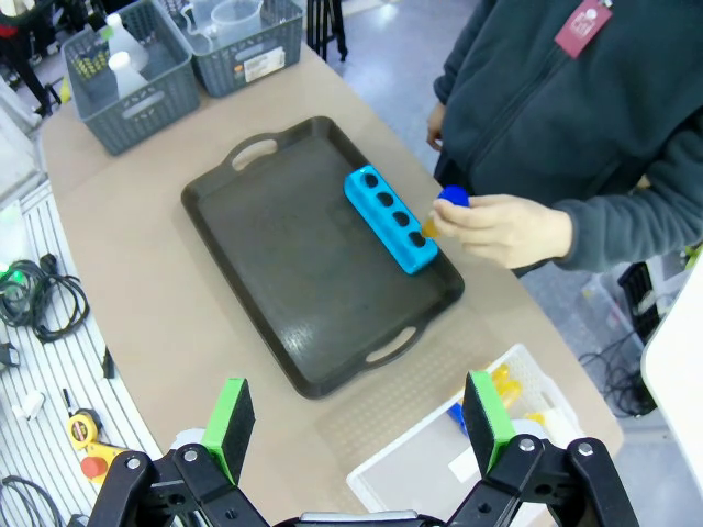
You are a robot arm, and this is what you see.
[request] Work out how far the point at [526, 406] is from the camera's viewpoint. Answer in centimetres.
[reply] 52.4 centimetres
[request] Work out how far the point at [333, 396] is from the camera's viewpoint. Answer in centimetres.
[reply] 53.1 centimetres
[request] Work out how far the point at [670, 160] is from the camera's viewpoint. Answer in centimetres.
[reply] 38.7 centimetres
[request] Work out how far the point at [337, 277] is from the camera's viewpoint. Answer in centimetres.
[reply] 58.5 centimetres
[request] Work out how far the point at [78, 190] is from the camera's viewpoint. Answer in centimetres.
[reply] 61.0 centimetres
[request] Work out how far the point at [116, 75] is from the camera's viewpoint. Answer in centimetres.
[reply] 56.1 centimetres
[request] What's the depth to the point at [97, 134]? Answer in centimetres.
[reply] 55.9 centimetres
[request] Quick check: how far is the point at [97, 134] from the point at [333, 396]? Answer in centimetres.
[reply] 58.1 centimetres
